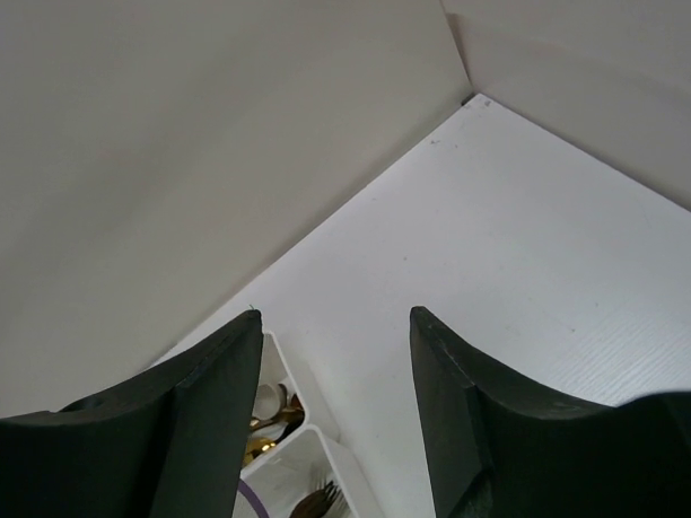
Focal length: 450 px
1. Tell me the distance between the camera and pixel x=658, y=200. Roughly is fine.
486 mm
2. Guess how far pixel x=447, y=497 is from the lens. Roughly is fine.
93 mm
3. How far from the camera would you say pixel x=187, y=62 is? Roughly is fine.
516 mm
4. Is pixel x=334, y=208 nearer the camera than pixel x=127, y=246, or is it the reverse?
Pixel x=127, y=246
5. Estimate how far from the lens pixel x=506, y=142 is. Roughly is fine.
636 mm
6. Give the 3D distance separating pixel x=127, y=246 and pixel x=658, y=200. Roughly is fine.
670 mm
7. Does the gap between the lens and pixel x=433, y=299 exceed 900 mm? Reply YES or NO.
NO
